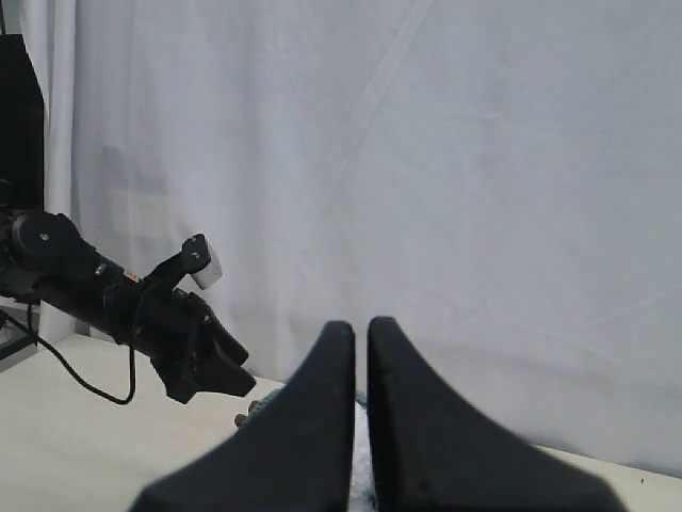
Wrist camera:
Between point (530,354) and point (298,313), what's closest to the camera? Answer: point (530,354)
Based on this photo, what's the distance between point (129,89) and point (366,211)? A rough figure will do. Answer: 404 mm
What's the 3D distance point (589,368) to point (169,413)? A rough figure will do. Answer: 581 mm
